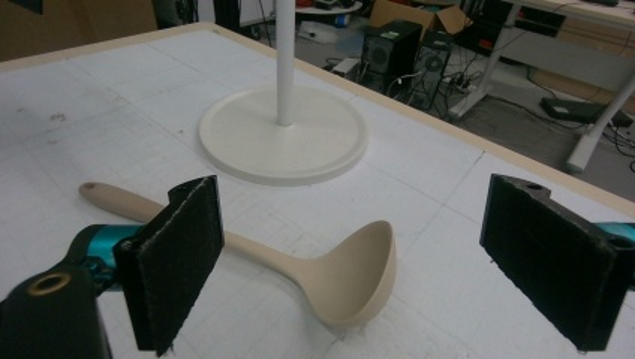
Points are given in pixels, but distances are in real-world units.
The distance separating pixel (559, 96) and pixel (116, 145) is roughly 254.5 cm.
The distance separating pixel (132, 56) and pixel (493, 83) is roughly 225.8 cm.
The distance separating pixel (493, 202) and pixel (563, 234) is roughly 2.5 cm.
